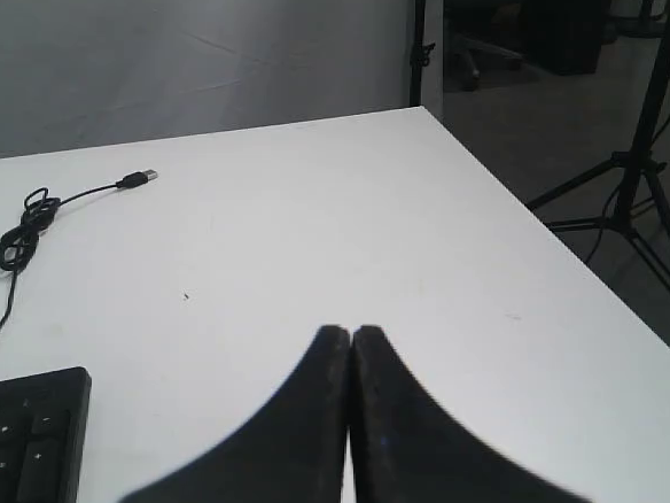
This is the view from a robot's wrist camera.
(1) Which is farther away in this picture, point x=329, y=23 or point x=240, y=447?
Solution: point x=329, y=23
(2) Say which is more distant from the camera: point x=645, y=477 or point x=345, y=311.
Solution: point x=345, y=311
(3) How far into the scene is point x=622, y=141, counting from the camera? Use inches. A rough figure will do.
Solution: 82 inches
